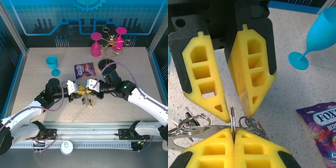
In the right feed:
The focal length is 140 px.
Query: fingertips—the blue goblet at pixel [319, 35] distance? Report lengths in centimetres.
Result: 36.2
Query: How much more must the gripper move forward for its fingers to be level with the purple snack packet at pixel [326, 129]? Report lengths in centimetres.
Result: 18.5
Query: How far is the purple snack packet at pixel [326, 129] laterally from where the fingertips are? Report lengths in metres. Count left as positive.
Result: -0.230
